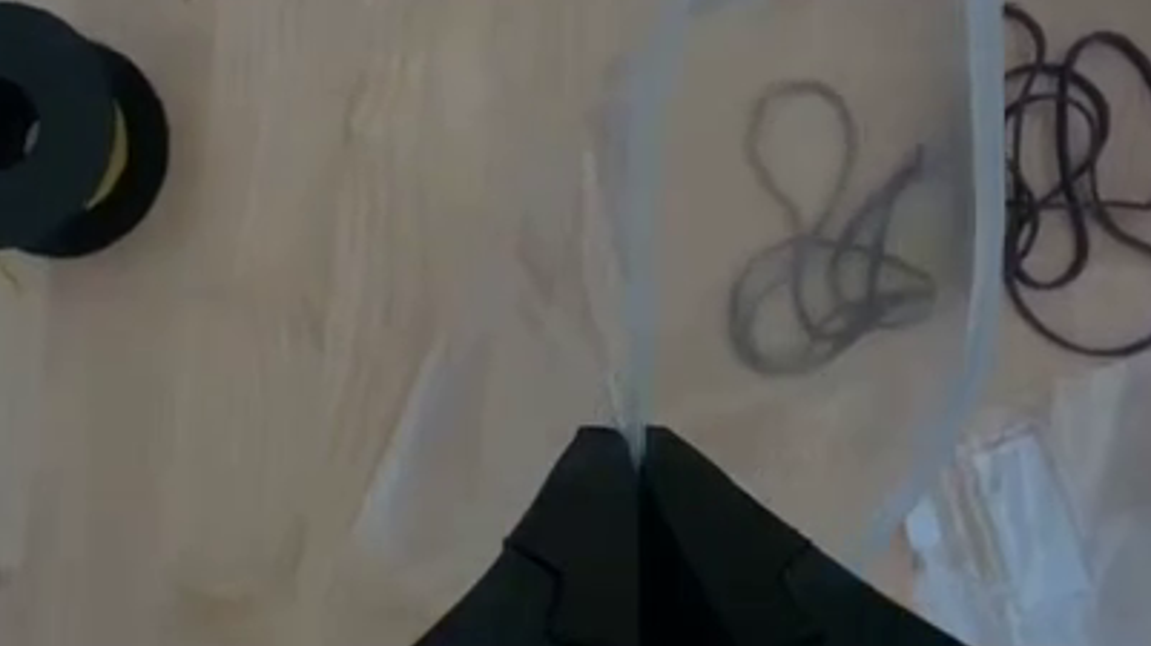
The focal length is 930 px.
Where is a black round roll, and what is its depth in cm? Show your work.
Position in the image: (18, 116)
Opposite edges: (10, 249), (37, 9)
Apparent span = sqrt((37 - 10)**2 + (249 - 9)**2) = 242 px
Actual span ~ 6.5 cm
Distance from the camera = focal length * actual span / apparent span = 930 * 6.5 / 242 = 25.0 cm
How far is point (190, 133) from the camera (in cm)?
28.0
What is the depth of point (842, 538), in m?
0.266
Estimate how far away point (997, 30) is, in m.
0.270
